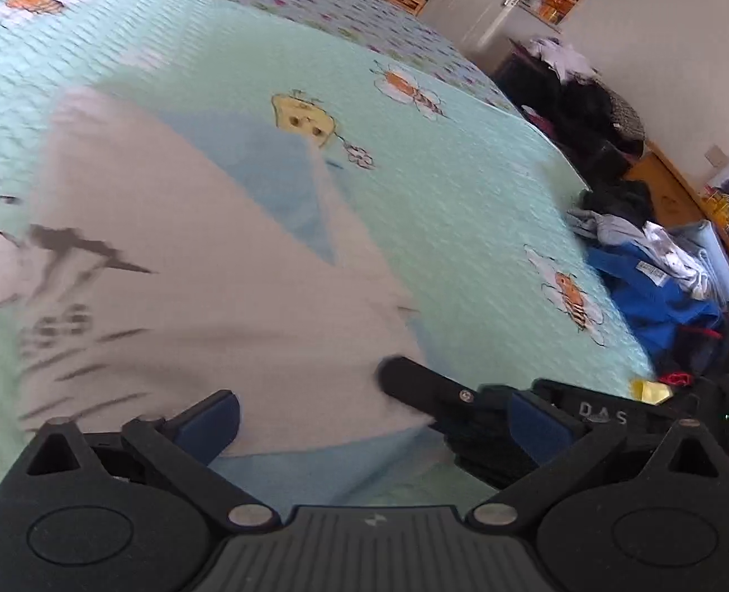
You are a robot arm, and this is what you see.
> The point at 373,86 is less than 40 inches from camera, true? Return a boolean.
True
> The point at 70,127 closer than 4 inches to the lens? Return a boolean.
False
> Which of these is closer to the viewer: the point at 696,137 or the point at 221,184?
The point at 221,184.
